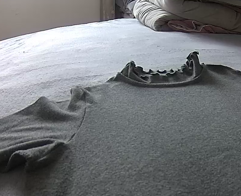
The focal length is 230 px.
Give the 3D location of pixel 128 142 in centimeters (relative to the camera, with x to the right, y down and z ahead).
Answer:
(0.7, 4.0, 20.4)

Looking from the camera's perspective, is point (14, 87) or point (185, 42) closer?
point (14, 87)

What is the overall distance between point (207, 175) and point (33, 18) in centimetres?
252.9

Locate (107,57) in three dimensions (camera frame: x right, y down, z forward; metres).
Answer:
(-0.031, -0.097, 0.525)

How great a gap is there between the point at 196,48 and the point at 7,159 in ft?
1.74

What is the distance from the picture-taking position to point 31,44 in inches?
36.19

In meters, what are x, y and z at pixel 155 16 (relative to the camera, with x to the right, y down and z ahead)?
(0.142, -0.361, 0.930)

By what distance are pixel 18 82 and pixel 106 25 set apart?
897 millimetres

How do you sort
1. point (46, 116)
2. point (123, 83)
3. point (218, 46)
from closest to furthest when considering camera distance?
point (46, 116) → point (123, 83) → point (218, 46)

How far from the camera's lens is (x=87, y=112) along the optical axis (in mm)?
258

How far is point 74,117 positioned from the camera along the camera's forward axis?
250 mm

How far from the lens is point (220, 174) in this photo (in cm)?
15.4

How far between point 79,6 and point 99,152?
243.4cm

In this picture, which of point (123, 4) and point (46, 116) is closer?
point (46, 116)

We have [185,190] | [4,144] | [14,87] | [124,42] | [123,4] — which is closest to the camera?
[185,190]

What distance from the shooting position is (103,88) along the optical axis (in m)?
0.33

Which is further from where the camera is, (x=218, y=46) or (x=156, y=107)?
(x=218, y=46)

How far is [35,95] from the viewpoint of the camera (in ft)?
1.11

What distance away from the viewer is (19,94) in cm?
35.0

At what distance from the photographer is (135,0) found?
2.04 m

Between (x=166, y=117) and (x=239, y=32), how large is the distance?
2.807 ft

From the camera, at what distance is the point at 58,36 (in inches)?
39.43

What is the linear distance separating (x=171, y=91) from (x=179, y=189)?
180 mm
